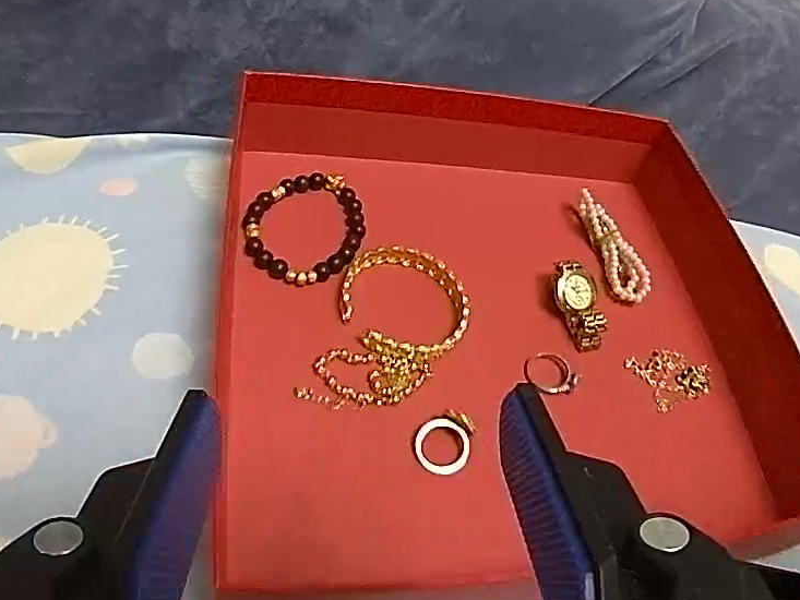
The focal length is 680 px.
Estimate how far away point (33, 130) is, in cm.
76.7
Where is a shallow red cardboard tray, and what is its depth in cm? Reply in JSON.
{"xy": [731, 277], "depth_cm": 29.7}
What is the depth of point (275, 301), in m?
0.286
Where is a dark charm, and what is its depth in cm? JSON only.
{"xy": [672, 376], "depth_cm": 29.2}
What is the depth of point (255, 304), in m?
0.283
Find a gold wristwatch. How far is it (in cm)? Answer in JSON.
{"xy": [576, 303], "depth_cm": 29.9}
